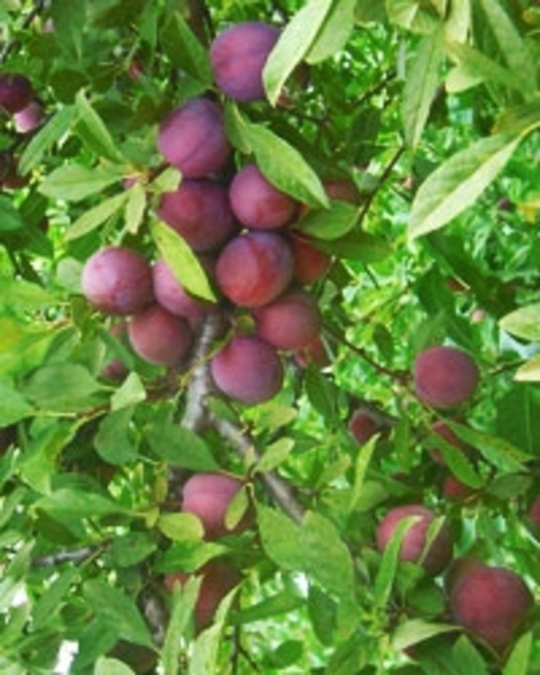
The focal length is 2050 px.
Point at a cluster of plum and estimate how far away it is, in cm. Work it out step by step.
Location: (221, 244)
Edges: (221, 389), (230, 28)
Apparent size = √((230 - 221)² + (389 - 28)²) = 361 px
Physical size ≈ 18.7 cm
Depth = focal length · physical size / apparent size = 2050 · 18.7 / 361 = 106.2 cm
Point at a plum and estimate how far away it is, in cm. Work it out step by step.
Location: (491, 604)
Edges: (466, 571), (514, 637)
Apparent size = √((514 - 466)² + (637 - 571)²) = 82 px
Physical size ≈ 4.1 cm
Depth = focal length · physical size / apparent size = 2050 · 4.1 / 82 = 102.5 cm
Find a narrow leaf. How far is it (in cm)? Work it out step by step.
Location: (421, 88)
Edges: (409, 145), (435, 32)
Apparent size = √((435 - 409)² + (145 - 32)²) = 116 px
Physical size ≈ 5.1 cm
Depth = focal length · physical size / apparent size = 2050 · 5.1 / 116 = 90.1 cm
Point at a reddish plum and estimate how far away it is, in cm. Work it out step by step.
Location: (199, 214)
Edges: (166, 192), (231, 236)
Apparent size = √((231 - 166)² + (236 - 192)²) = 78 px
Physical size ≈ 4.0 cm
Depth = focal length · physical size / apparent size = 2050 · 4.0 / 78 = 105.1 cm
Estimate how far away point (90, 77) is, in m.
1.133
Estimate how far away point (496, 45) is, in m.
0.851
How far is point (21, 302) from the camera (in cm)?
111.8
